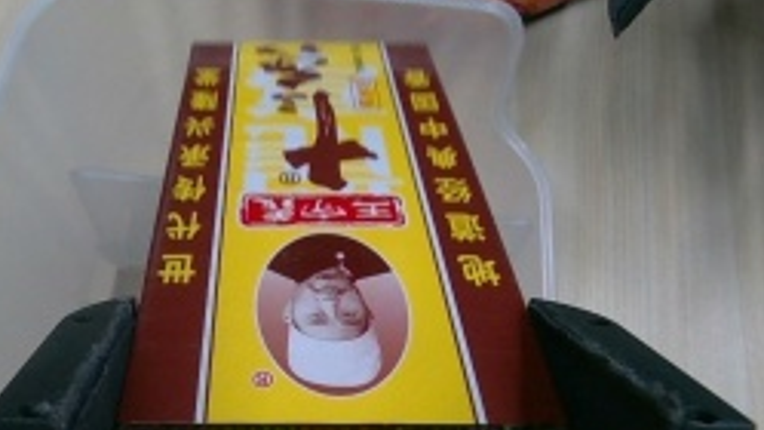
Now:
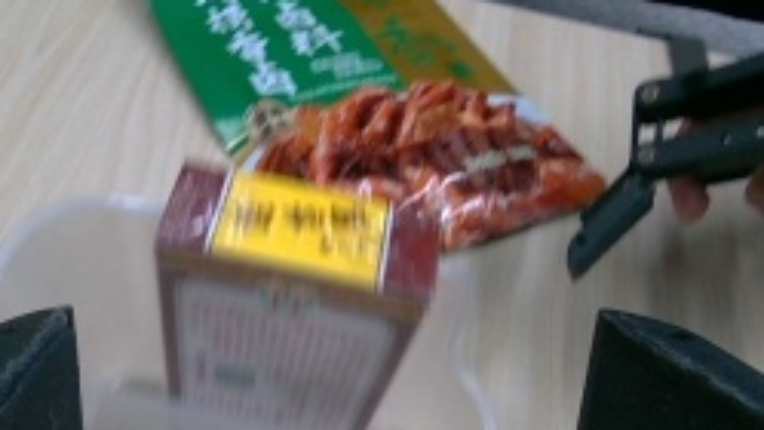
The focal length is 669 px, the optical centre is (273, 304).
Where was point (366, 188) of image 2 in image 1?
out of view
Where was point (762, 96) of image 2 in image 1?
out of view
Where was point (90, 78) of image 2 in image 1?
out of view
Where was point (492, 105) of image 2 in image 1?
out of view
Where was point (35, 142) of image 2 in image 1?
out of view
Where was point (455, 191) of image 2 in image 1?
out of view
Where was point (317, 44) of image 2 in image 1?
out of view
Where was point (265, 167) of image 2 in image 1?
out of view
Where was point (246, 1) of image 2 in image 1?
out of view
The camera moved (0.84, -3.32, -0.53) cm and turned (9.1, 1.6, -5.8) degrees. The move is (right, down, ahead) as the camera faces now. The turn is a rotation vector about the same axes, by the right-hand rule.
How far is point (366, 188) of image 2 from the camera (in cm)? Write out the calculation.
Same point in image 1: out of view, so can't triangulate
Depth ≈ 29.8 cm
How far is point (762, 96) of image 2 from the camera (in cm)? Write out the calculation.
Same point in image 1: out of view, so can't triangulate
Depth ≈ 22.5 cm
